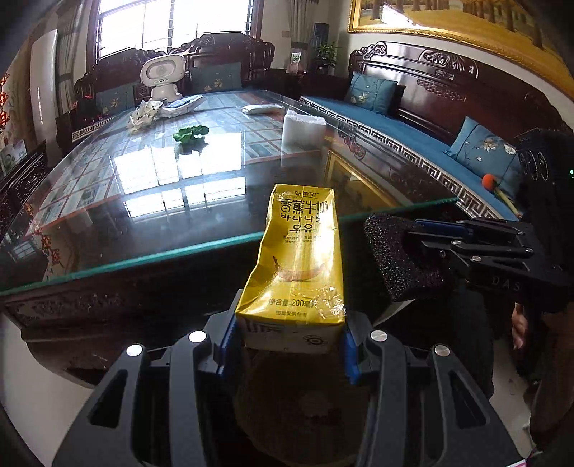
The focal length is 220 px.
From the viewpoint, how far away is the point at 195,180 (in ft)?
0.94

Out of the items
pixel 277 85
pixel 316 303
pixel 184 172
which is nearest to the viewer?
pixel 316 303

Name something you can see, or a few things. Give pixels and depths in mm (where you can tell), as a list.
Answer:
- blue-cushioned sofa [413, 140]: 957 mm
- small white robot toy [163, 77]: 797 mm
- yellow milk carton [300, 258]: 118 mm
- crumpled green wrapper [191, 134]: 371 mm
- crumpled white bag [144, 115]: 500 mm
- glass-topped bench [144, 215]

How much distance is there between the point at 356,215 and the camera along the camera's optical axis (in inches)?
10.13

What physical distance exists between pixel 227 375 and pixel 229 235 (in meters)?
0.16

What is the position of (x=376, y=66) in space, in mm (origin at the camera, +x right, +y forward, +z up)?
(768, 1366, 1513)

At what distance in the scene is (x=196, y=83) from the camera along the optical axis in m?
1.62

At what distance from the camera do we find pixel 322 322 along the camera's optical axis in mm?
87

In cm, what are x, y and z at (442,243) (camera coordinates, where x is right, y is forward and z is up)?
(11.2, 13.3, -0.2)

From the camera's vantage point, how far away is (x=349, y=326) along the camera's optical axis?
3.38 inches

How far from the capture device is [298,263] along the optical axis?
0.12 metres

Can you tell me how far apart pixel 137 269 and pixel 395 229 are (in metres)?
0.23

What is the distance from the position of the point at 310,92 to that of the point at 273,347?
197.2 centimetres

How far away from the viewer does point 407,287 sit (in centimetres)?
11.3

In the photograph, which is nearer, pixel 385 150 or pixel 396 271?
pixel 396 271

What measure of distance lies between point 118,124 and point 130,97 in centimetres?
140.2

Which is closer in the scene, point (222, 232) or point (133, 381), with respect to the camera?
point (133, 381)

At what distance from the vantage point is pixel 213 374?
6.1cm
